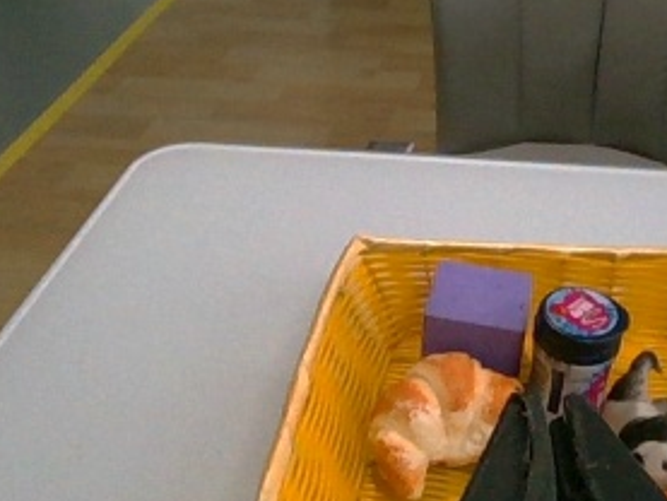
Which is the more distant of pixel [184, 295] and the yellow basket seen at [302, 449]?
Pixel [184, 295]

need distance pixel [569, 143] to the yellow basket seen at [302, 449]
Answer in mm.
902 mm

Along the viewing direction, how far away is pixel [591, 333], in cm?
48.1 cm

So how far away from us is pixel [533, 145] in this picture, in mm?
1278 mm

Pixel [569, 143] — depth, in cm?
127.2 cm

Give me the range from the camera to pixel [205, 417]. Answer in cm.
58.8 cm

